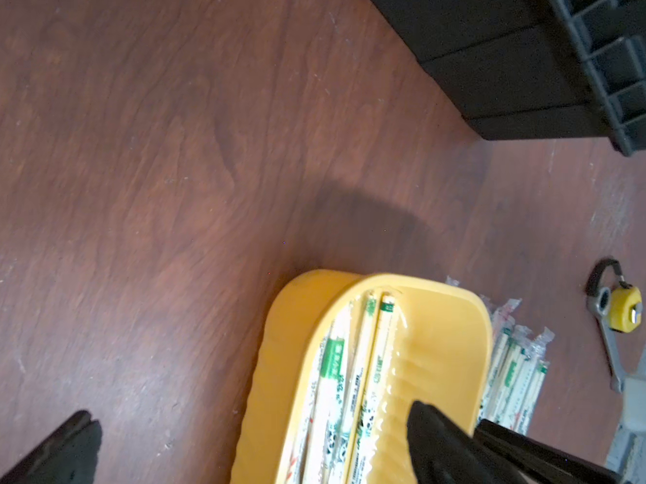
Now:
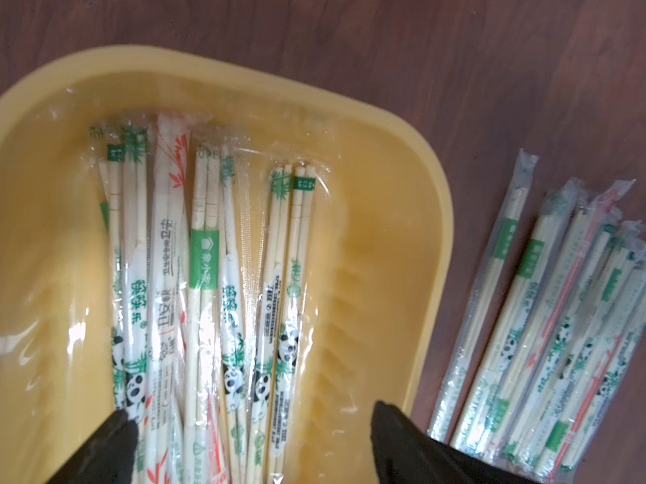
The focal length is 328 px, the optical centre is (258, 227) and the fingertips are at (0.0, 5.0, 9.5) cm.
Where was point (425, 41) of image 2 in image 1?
[386, 204]
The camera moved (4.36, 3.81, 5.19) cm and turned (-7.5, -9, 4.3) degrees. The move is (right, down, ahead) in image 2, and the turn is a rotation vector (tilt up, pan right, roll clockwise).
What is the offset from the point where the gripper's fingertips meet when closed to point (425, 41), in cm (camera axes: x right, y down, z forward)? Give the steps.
In image 1: (386, 204)
Lens distortion: small, but non-square pixels can throw off triangulation
Depth: about 17.8 cm
Right of the camera: about 9.1 cm
Down from the camera: about -9.5 cm
From the fingertips = (right, down, depth) - fingertips = (9.1, -9.5, 17.8) - (0.0, 5.0, 9.5) = (9.1, -14.5, 8.3) cm
Would the fingertips close on that exact spot? no
